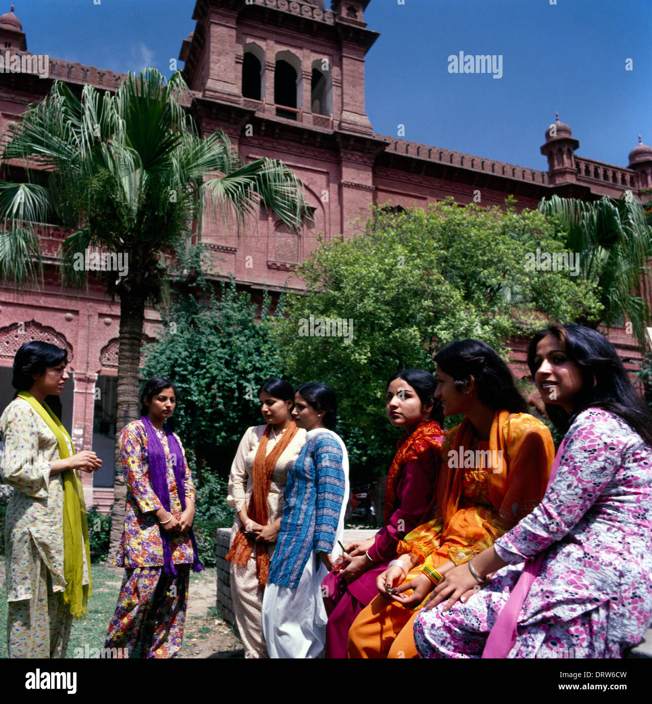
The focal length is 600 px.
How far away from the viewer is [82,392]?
14.5 metres

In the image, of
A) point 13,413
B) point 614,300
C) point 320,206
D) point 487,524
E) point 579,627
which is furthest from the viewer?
point 320,206

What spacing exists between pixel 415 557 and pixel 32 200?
26.5 ft

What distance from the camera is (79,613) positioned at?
337cm

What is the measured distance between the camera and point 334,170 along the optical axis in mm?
17578

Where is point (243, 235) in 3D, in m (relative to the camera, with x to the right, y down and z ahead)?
(-2.19, -3.11, 15.88)

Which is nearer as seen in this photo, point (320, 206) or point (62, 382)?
point (62, 382)

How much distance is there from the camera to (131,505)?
12.8ft

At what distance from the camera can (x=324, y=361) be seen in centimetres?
1198

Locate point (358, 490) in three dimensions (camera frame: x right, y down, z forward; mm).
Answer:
(937, 4005, 17234)

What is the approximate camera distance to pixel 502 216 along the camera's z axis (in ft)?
43.4

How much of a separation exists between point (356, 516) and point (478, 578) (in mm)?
15272

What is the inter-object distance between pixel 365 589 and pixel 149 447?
197 centimetres

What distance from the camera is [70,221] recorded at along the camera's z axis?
9781 millimetres

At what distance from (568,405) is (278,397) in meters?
2.37

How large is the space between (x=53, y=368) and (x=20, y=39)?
662 inches

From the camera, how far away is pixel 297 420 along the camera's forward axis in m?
3.77

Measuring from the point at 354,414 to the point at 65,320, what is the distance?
7782 mm

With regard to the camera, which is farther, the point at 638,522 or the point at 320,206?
the point at 320,206

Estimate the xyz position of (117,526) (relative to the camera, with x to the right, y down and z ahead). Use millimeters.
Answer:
(-3006, 2520, 8609)

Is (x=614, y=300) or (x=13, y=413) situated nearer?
(x=13, y=413)

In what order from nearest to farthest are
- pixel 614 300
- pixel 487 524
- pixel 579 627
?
1. pixel 579 627
2. pixel 487 524
3. pixel 614 300

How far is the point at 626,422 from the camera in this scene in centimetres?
194
